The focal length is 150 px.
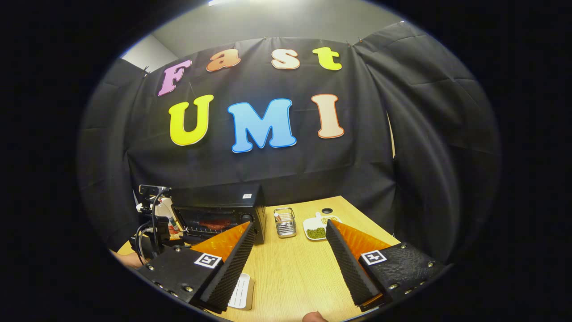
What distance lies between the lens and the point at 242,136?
2.275 ft

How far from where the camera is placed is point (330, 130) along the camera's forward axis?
72.7cm

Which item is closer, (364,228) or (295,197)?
(364,228)

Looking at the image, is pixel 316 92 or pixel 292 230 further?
pixel 316 92

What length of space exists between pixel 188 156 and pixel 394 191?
1249mm

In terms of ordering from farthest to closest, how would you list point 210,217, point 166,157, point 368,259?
point 166,157
point 210,217
point 368,259

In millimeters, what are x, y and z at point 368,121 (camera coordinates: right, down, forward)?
(463, -281, 708)

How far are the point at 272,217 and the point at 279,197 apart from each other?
14.9 centimetres

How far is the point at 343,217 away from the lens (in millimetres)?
531

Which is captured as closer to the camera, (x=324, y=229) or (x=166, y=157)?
(x=324, y=229)

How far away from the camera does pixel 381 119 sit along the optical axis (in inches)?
27.22

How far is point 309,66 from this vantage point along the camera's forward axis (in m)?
0.684

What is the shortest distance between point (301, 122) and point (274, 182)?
1.249 ft

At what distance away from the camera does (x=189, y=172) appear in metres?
0.683

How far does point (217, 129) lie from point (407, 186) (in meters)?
1.114

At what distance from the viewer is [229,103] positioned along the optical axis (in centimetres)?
66.3

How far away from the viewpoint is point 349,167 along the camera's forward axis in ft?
2.480

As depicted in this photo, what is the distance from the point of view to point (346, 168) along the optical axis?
75.5 centimetres

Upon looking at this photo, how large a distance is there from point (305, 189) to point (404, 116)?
0.742m

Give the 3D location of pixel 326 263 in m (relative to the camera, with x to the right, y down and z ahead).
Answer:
(0.105, 0.309, 0.296)

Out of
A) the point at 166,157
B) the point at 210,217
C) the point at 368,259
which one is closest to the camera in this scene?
the point at 368,259

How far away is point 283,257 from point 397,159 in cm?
80.6

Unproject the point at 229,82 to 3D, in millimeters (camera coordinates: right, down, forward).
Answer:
(-337, -533, 645)
